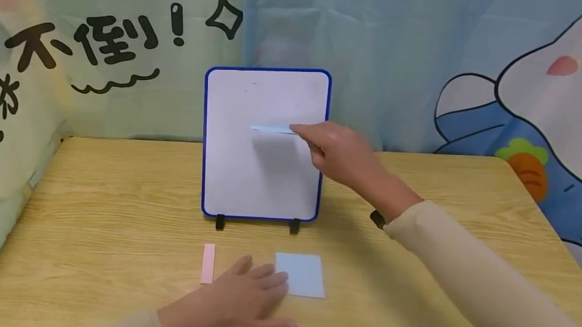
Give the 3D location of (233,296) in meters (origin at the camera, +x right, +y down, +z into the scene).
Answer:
(-0.079, 0.201, 0.485)

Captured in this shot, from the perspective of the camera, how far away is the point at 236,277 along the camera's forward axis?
1.747 feet

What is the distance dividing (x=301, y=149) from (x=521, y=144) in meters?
0.523

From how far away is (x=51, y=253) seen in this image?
0.560 meters

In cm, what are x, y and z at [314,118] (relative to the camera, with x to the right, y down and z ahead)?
(3.8, -8.6, 61.5)

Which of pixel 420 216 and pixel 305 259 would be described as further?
pixel 305 259

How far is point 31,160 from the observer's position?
60.8 centimetres

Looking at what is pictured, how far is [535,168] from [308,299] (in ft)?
1.901

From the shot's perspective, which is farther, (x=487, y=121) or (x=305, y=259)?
(x=487, y=121)

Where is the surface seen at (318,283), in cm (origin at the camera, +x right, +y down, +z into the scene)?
(4.1, 22.0, 61.6)

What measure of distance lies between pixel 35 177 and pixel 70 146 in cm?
12.0

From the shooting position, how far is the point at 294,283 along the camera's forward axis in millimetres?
608

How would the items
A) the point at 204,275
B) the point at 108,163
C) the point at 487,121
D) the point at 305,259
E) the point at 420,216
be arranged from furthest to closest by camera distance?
1. the point at 487,121
2. the point at 108,163
3. the point at 305,259
4. the point at 204,275
5. the point at 420,216

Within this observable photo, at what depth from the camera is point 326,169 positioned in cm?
51.0

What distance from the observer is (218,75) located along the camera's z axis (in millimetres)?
576

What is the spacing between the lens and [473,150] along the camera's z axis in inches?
35.06

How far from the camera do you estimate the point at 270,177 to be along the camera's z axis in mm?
619

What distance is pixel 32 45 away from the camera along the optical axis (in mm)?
535

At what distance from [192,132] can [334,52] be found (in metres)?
0.350

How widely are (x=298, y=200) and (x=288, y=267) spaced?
12.8 centimetres

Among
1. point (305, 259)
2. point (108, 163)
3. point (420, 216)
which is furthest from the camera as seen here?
point (108, 163)

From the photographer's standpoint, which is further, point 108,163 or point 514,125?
point 514,125

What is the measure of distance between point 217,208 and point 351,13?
0.423 metres
